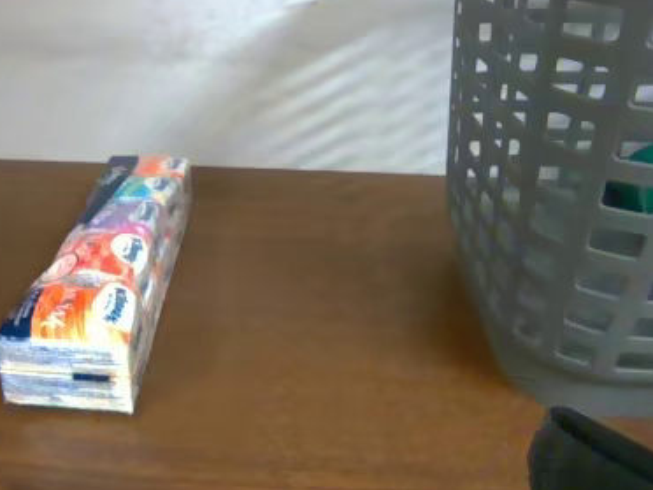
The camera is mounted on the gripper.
Operator: Tell me the distance between the point at (622, 213) and the point at (199, 57). [centimeters]
Robot: 43.9
Operator: Depth ordering question: the point at (476, 20) in front of the point at (353, 122) relative to the camera? Reply YES or NO.
Robot: YES
Operator: Which one is more in the foreground, the point at (369, 60) or the point at (622, 213)?
Robot: point at (622, 213)
Operator: How far away from the viewer does the point at (199, 57) sit? [centimeters]
Robot: 57.0
Operator: What's the z-distance of the point at (346, 34) from the camera? [centimeters]
Robot: 55.9
Operator: Compute the depth of the point at (337, 278) in camera coordinates. [centimeters]
Robot: 45.3
